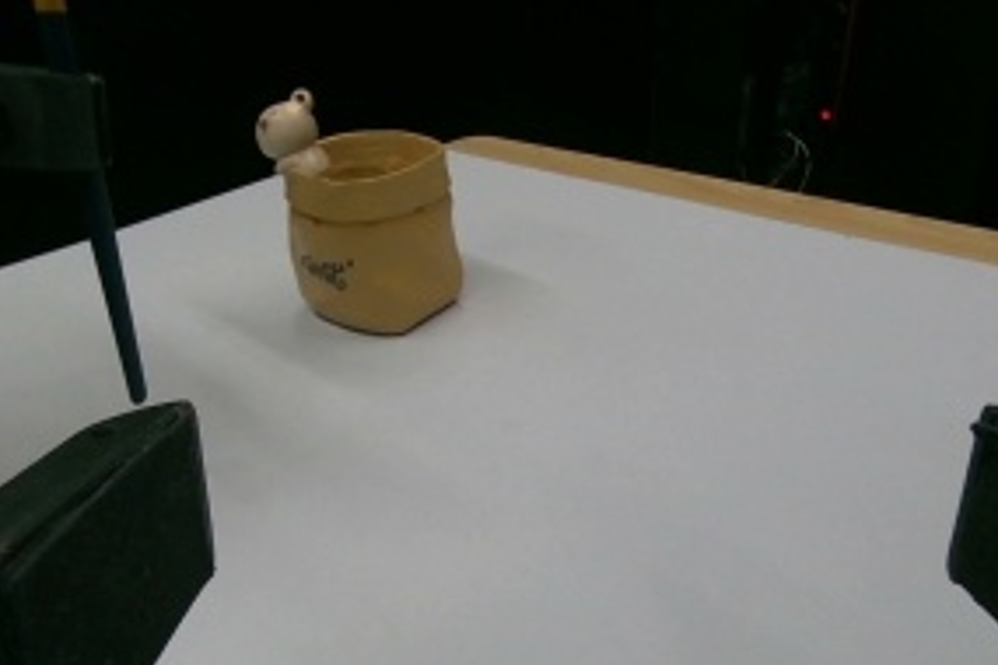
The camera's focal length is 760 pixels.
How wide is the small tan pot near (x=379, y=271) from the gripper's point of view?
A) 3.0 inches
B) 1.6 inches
A) 3.0 inches
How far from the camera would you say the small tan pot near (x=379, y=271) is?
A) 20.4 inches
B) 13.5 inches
B) 13.5 inches
